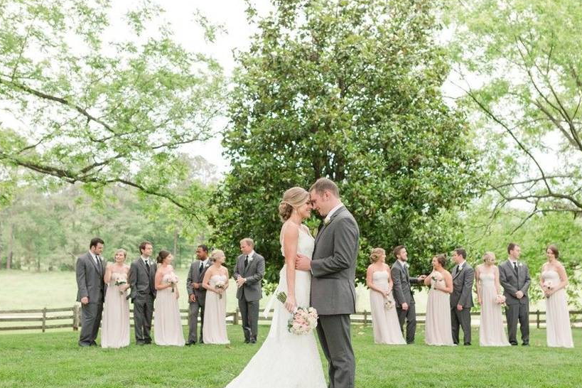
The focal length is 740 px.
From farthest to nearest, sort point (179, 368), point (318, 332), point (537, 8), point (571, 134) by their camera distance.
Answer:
1. point (571, 134)
2. point (537, 8)
3. point (179, 368)
4. point (318, 332)

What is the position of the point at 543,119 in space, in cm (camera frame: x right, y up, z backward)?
(1031, 303, -2983)

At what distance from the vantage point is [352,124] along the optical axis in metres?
21.7

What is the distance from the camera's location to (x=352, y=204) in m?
20.6

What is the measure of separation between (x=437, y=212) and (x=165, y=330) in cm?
1026

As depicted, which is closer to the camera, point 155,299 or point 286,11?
point 155,299

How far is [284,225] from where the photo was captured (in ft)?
25.0

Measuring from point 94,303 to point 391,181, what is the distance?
32.8ft

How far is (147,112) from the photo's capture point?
72.9ft

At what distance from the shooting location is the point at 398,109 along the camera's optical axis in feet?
74.3

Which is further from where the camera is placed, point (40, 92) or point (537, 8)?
point (537, 8)

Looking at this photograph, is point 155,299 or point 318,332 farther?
point 155,299

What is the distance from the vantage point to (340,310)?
24.2 feet

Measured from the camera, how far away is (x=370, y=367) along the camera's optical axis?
10.5m

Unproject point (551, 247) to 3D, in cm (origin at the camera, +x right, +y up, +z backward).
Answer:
(545, -112, -1526)

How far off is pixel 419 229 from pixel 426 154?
2.27 meters

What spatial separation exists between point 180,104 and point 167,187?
2.99 m

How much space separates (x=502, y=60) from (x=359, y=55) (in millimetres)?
8125

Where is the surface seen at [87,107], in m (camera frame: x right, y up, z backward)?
(-5.94, 2.53, -21.72)

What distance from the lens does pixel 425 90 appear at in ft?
75.4

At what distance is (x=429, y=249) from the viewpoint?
22.7 m

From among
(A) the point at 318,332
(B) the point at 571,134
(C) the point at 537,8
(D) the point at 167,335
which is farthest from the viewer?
(B) the point at 571,134

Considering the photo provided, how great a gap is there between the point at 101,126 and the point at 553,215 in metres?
16.6
